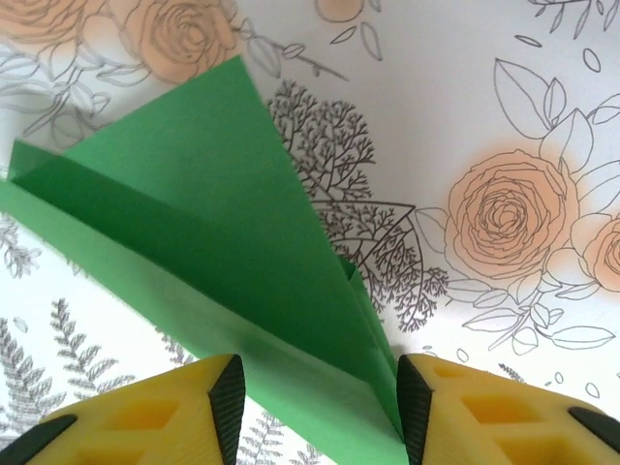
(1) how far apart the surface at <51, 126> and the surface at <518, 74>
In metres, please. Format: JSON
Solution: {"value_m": 0.131}
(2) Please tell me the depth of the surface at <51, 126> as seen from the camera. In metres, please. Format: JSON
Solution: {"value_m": 0.104}
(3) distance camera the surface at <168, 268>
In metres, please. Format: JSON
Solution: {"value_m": 0.109}
